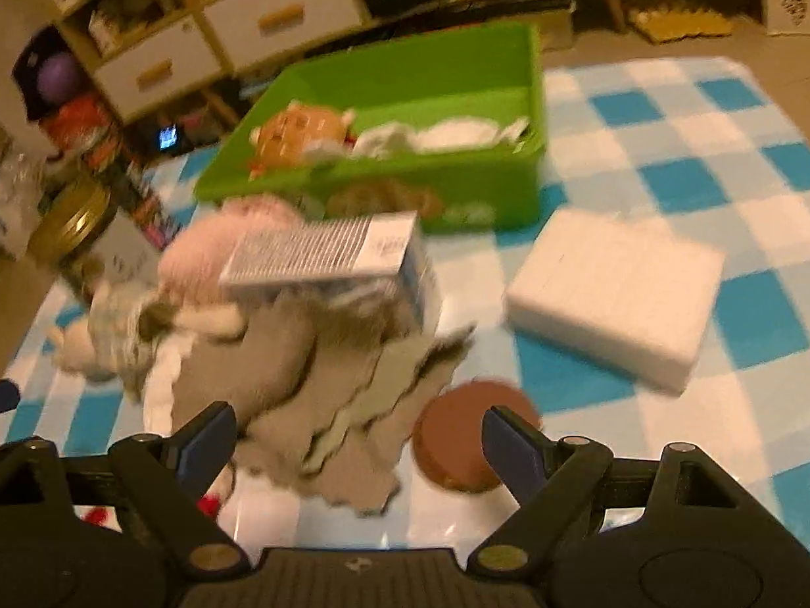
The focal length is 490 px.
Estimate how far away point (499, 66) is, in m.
0.398
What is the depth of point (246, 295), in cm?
26.5
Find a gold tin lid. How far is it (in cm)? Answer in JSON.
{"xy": [77, 210], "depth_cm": 32.6}
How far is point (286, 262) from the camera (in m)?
0.250
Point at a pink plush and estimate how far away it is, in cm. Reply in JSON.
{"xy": [194, 258], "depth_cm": 29.2}
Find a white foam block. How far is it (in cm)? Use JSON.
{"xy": [625, 294], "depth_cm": 20.2}
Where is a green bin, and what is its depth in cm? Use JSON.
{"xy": [483, 71], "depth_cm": 40.7}
